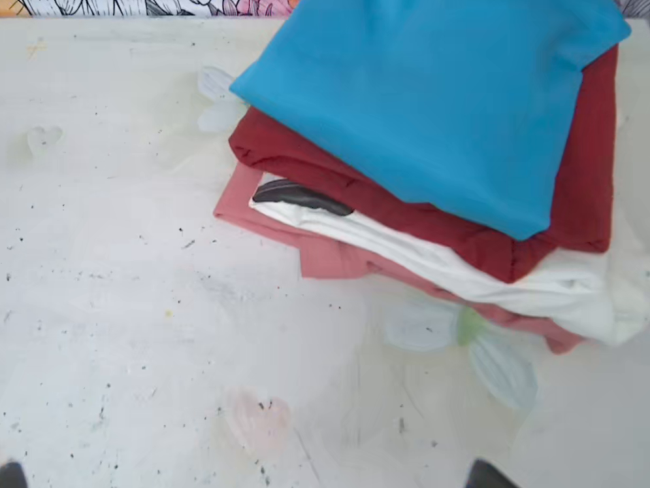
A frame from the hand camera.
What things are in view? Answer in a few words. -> Stack of folded clothes, painted white surface, gripper tips
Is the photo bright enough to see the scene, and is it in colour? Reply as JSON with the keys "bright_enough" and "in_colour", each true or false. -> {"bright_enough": true, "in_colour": true}
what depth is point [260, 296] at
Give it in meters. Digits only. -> 0.287
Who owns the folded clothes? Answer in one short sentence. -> The photo can't tell me who owns them.
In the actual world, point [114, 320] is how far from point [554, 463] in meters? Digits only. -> 0.260
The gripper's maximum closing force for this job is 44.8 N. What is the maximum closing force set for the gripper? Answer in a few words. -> 44.8 N
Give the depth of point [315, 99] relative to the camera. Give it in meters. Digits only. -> 0.261
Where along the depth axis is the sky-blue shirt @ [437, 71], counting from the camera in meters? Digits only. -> 0.264
